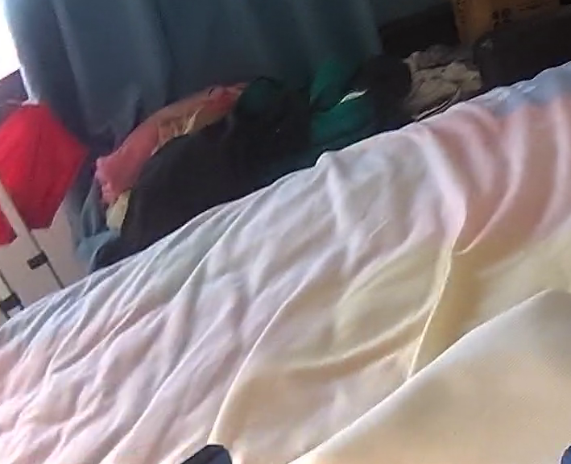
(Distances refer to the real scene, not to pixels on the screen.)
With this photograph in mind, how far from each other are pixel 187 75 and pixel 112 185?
0.41m

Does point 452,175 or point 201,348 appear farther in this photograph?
point 452,175

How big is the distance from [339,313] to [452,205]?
0.15m

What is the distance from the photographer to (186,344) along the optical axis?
1.642 feet

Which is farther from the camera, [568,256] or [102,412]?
[102,412]

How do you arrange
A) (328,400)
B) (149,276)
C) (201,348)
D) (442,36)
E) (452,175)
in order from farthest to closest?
1. (442,36)
2. (149,276)
3. (452,175)
4. (201,348)
5. (328,400)

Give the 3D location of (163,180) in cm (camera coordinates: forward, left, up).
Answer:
(118.9, 24.7, 10.5)

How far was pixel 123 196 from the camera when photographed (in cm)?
143.8

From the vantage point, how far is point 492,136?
0.61m

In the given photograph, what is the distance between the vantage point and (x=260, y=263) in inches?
22.34

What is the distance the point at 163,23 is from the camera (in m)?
1.60

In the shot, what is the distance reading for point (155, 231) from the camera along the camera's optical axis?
3.917 feet

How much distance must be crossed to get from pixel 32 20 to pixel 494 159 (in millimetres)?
1386

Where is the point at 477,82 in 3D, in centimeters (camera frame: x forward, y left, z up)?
(137.5, -45.2, 37.3)

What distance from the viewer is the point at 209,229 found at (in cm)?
68.8

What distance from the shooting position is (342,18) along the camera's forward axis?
1.70m

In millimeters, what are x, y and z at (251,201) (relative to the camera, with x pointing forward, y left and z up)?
(710, 40, 36)

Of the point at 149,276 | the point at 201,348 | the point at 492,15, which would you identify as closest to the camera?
the point at 201,348

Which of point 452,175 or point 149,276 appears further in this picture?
point 149,276

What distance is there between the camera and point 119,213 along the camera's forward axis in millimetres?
1422

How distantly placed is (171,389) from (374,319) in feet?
0.54

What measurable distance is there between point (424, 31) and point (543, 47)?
0.71m

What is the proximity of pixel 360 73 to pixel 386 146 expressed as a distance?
0.72 m
